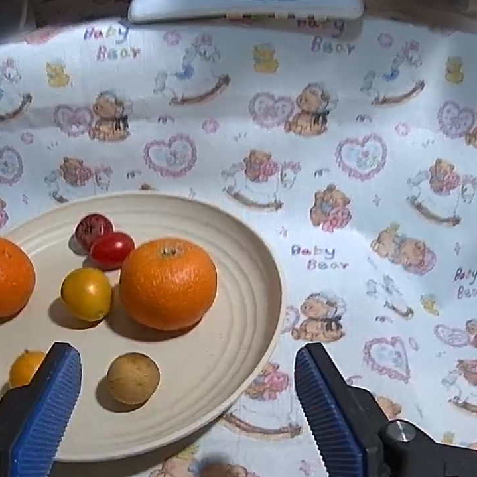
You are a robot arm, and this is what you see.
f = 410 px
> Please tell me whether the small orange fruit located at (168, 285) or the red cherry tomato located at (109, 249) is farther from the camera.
red cherry tomato
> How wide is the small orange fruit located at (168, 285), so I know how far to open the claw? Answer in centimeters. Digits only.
4.8
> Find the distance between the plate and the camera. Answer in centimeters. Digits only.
19.4
